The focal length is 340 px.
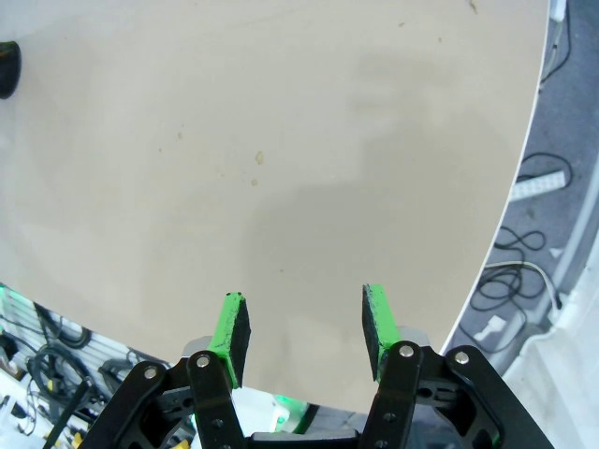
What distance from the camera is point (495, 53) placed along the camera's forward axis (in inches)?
8.66

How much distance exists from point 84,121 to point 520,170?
1291mm

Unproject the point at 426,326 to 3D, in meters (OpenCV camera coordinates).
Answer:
(0.130, 0.099, 0.325)

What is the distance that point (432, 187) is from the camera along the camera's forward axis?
272 mm

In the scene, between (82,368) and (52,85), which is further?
(82,368)

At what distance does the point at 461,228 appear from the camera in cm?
28.2

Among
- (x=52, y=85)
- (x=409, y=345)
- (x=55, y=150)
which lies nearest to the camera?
(x=409, y=345)

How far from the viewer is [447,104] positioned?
0.245 m

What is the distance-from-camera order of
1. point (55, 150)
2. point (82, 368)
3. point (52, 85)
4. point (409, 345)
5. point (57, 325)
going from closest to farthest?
point (409, 345) → point (52, 85) → point (55, 150) → point (57, 325) → point (82, 368)

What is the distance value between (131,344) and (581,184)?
1.525 m

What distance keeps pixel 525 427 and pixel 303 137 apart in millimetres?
252

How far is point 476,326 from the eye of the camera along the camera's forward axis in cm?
130.8

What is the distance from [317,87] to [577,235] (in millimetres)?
1417

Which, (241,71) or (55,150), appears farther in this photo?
(55,150)

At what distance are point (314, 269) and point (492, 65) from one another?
24.5cm

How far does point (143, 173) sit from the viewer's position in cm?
30.6

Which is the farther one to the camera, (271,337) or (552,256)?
(552,256)

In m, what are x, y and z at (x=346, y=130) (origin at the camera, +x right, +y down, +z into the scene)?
(0.038, -0.082, 0.266)

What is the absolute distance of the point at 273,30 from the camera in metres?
0.242

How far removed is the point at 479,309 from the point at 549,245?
1.330 feet

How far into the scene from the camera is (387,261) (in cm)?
30.4

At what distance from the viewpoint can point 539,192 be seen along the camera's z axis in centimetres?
106.4

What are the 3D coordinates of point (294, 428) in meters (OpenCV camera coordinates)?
(-0.012, 0.397, 0.604)
